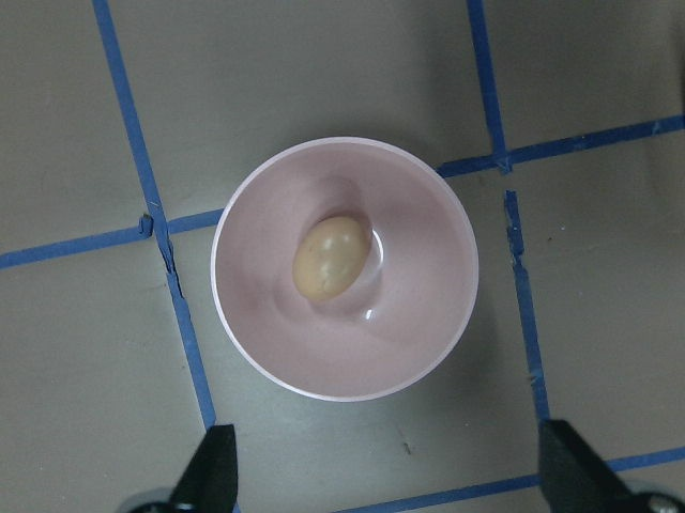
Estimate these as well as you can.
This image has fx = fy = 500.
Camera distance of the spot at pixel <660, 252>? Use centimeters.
Around 34.4 cm.
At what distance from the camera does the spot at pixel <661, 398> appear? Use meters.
About 0.361 m from the camera.
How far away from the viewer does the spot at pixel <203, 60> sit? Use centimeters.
It's roughly 32.3 cm from the lens.
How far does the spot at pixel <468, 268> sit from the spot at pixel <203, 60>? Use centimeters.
Around 21.6 cm, point to point.
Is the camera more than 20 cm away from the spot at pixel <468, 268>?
yes
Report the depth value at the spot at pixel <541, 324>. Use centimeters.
About 35.2 cm from the camera.
